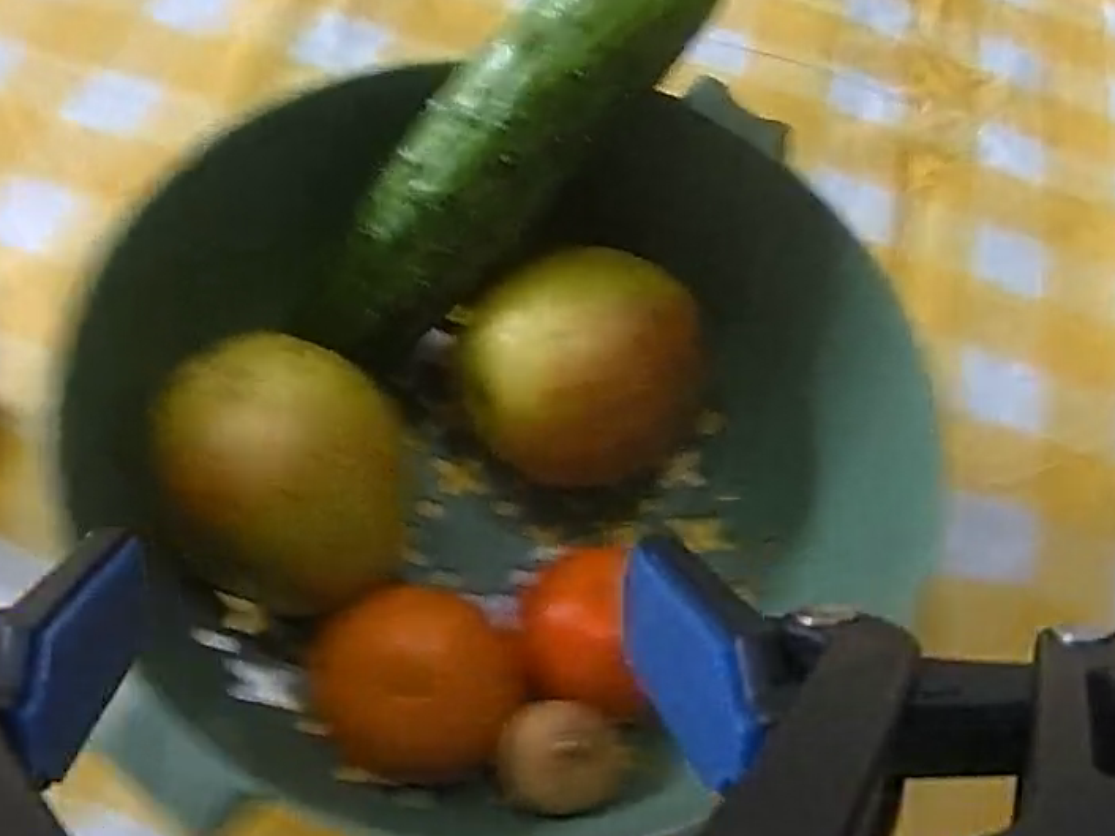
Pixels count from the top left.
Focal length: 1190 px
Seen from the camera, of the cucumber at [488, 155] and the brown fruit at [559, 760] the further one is the cucumber.
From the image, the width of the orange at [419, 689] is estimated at 4.7 centimeters.
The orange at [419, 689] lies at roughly 24.7 centimeters from the camera.
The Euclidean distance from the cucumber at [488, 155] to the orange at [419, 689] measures 12.2 centimeters.
